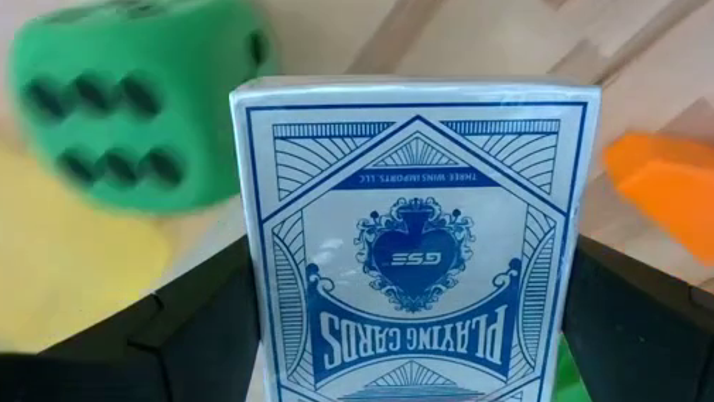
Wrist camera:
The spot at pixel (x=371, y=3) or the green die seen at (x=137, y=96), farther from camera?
The spot at pixel (x=371, y=3)
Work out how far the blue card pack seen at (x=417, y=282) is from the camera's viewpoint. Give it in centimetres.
9.2 cm
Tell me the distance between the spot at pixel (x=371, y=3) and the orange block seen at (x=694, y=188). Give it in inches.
6.3 in
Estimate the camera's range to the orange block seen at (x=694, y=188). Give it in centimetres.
18.6 cm
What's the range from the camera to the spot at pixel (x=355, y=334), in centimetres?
9.7 cm
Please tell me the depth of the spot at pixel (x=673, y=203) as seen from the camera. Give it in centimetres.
19.1 cm
